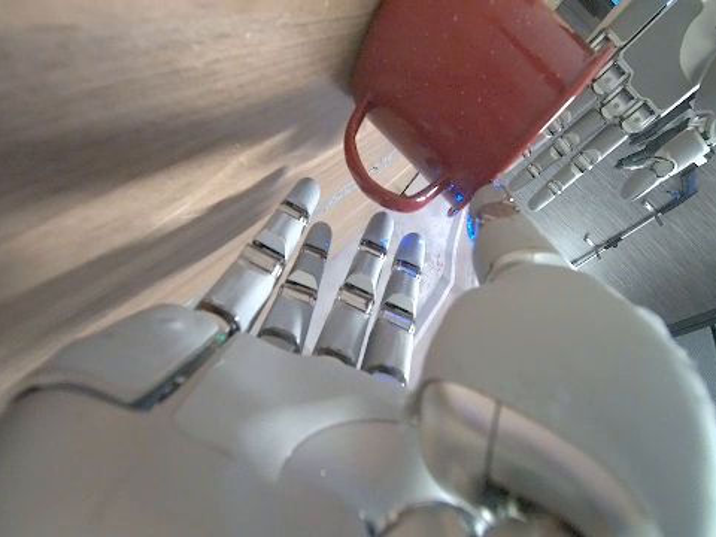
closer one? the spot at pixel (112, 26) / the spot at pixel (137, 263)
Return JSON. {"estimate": "spot at pixel (112, 26)"}
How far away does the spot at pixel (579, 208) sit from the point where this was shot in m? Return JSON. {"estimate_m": 1.986}
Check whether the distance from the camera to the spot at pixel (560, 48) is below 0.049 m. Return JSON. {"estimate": false}
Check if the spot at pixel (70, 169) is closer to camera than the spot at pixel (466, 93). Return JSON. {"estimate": true}
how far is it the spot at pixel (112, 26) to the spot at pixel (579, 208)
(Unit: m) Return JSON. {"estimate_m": 2.362}
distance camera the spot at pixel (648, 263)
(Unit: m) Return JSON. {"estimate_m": 1.941}
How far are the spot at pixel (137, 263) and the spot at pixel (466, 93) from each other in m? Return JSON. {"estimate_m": 0.140}
